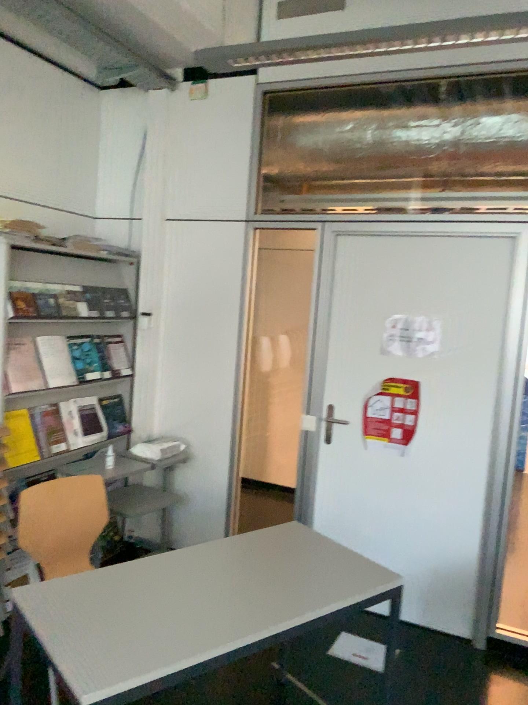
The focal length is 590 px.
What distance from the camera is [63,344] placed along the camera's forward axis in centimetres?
316

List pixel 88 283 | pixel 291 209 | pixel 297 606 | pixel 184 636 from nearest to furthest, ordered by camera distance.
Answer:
pixel 184 636
pixel 297 606
pixel 88 283
pixel 291 209

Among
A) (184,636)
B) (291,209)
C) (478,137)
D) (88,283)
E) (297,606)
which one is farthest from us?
(291,209)

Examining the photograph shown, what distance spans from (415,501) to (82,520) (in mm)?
1707

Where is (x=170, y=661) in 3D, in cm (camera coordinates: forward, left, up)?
(154, 24, -83)

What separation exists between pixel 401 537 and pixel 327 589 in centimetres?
130

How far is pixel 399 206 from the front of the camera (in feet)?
12.1

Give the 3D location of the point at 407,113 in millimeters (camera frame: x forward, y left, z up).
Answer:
(3258, -802, 1289)

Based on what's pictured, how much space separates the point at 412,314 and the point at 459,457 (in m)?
0.78

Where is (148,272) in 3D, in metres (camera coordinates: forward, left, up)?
(3.68, 0.72, 0.45)

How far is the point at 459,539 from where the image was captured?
3049 millimetres

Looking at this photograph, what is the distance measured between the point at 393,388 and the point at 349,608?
4.65 ft

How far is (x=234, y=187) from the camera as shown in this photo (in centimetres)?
345

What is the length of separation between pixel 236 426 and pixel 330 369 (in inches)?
27.7

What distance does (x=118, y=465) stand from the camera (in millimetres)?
3236

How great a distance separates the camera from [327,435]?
10.9 ft

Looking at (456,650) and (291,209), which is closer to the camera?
(456,650)

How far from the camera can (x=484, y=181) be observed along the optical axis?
3277 mm

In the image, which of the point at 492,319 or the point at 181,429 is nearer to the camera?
the point at 492,319

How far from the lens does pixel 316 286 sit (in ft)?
10.8

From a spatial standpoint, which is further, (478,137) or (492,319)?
(478,137)

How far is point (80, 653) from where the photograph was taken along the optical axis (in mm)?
1556

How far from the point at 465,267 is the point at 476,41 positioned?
1191 mm
